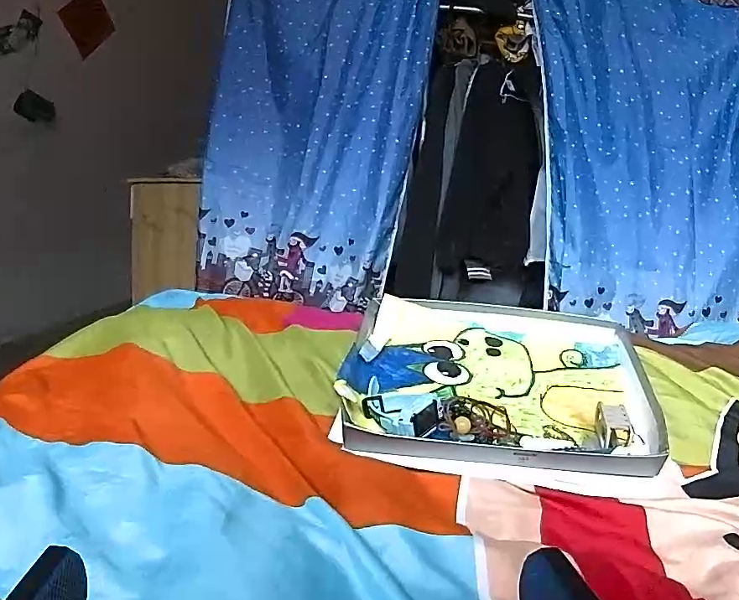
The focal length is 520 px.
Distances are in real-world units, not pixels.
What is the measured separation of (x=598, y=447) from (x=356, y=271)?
97.9 cm

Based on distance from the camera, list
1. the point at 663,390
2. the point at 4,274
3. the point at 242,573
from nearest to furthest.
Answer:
the point at 242,573
the point at 663,390
the point at 4,274

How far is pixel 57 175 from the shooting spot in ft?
6.787

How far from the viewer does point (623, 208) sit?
4.104 feet

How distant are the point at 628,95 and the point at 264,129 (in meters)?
1.021

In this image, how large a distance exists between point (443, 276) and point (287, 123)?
24.13 inches

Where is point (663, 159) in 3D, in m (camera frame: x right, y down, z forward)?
(0.796, -0.413, 1.198)

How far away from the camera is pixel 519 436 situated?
0.511m

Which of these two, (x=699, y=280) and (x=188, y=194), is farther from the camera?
(x=188, y=194)

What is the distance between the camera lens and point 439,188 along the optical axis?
1355 mm

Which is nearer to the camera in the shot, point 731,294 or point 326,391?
point 326,391

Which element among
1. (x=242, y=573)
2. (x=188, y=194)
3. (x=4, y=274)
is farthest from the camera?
(x=4, y=274)

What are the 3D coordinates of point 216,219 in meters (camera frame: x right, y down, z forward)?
(-0.436, -0.245, 1.454)

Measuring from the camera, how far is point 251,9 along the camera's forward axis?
1.369 metres

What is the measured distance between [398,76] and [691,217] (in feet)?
2.789

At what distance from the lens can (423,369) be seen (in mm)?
610

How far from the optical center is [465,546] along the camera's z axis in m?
0.347

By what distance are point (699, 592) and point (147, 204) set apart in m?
1.854

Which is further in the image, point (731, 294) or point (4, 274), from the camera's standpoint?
point (4, 274)

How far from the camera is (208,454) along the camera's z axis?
0.420 meters

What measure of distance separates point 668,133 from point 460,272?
740 mm

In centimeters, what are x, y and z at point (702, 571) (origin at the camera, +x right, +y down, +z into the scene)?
(30.8, 21.5, 34.1)

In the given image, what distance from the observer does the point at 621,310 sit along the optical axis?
128.6 centimetres
